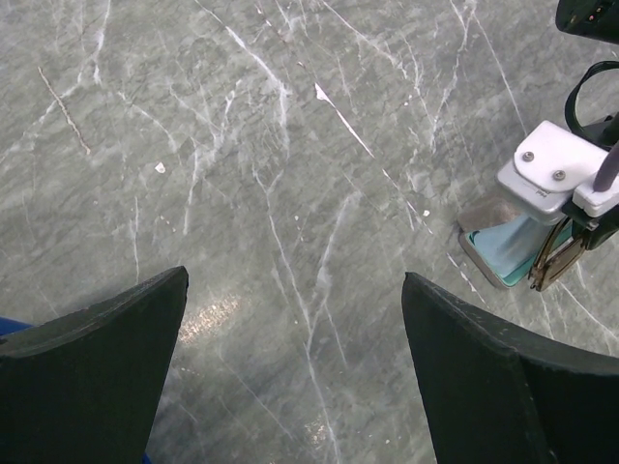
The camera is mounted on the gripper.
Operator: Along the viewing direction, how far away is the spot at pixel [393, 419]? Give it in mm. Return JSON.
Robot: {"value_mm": 323}
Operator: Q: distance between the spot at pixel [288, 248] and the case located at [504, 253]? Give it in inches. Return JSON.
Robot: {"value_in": 8.3}
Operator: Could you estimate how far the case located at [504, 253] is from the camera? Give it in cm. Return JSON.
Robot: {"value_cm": 37.0}
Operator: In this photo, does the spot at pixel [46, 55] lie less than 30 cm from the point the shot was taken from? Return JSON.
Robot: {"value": false}
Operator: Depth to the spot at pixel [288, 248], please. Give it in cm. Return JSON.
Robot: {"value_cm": 34.8}
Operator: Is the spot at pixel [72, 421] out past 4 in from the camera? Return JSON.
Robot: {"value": false}
